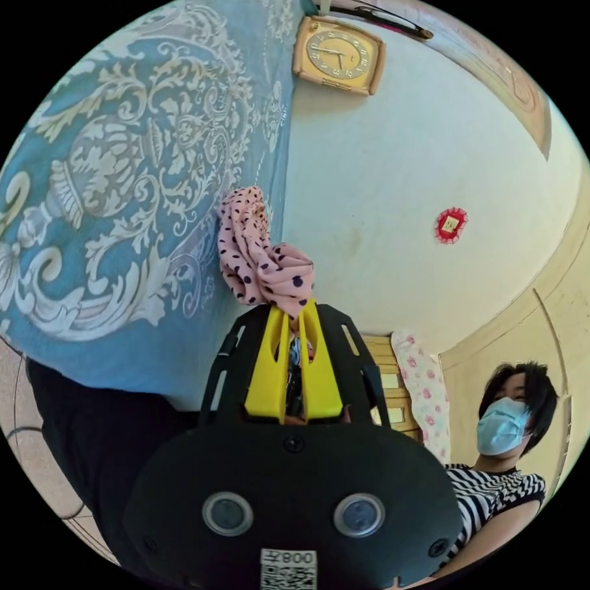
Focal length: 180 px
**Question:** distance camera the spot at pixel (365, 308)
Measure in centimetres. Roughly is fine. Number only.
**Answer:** 160

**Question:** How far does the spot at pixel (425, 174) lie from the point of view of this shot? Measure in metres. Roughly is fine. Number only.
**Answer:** 0.68

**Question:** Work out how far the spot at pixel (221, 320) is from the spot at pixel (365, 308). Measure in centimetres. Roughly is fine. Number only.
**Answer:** 152

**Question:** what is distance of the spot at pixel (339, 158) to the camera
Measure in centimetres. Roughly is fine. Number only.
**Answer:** 71

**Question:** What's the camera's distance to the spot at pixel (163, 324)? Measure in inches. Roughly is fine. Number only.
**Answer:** 6

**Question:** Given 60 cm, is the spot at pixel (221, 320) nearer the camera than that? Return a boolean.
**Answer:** True

